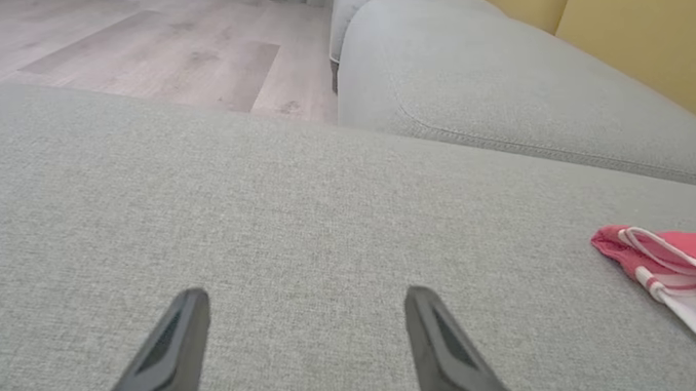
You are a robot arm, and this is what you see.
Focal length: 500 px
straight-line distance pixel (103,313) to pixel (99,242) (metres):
0.049
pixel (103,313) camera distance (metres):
0.188
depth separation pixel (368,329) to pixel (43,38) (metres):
1.632
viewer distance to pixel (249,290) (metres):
0.215
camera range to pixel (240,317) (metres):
0.199
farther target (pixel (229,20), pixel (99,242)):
pixel (229,20)
